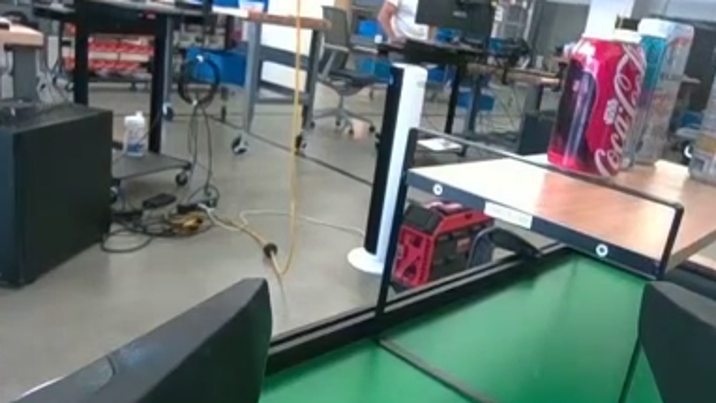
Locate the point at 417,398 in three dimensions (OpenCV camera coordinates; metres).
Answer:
(0.043, 0.142, 0.435)

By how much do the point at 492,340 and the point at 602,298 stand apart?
0.19 metres

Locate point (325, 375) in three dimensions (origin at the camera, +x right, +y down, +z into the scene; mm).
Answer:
(-23, 127, 447)

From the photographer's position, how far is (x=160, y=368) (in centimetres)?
7.3

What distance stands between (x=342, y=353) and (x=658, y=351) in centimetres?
39.6

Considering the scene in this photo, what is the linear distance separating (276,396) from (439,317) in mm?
194

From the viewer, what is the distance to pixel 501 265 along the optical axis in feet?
2.16

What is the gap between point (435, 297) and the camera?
0.56 meters

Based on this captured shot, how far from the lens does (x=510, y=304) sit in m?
0.60

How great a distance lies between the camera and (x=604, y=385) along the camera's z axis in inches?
18.53

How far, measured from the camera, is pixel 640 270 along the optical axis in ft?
1.14

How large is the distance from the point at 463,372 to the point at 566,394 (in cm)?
8.0

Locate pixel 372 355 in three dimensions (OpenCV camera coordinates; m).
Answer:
(0.012, 0.122, 0.485)

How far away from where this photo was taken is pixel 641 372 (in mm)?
498

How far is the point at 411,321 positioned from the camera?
54.0 centimetres

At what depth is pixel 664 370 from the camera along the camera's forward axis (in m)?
0.10
